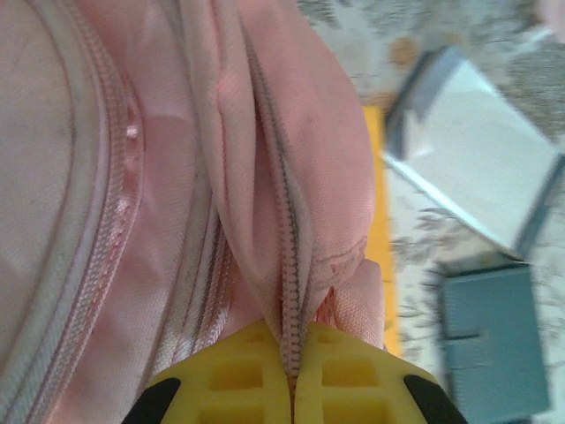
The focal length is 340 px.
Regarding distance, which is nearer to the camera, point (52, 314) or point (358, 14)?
point (52, 314)

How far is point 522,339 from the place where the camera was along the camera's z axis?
0.247m

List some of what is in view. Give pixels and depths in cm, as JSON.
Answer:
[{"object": "backpack", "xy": [132, 177], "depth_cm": 10.3}]

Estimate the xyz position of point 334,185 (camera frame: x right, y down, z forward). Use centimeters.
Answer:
(1.2, -0.7, 8.5)

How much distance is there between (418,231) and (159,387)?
0.221 m

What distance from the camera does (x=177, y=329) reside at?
0.100m

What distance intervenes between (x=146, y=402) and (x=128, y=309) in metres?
0.050

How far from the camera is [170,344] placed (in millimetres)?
100

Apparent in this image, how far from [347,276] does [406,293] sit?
173 millimetres

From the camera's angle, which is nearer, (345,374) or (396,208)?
(345,374)

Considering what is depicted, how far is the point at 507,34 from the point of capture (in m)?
0.273

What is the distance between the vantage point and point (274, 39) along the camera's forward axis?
0.269 feet

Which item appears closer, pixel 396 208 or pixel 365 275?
pixel 365 275

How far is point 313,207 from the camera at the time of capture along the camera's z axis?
7.9 centimetres

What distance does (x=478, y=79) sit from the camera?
0.247 m

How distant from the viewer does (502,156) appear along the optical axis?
0.260 m

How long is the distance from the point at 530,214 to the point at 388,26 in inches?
6.98

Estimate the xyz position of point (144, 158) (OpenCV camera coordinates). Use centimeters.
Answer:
(-4.3, -1.6, 10.4)
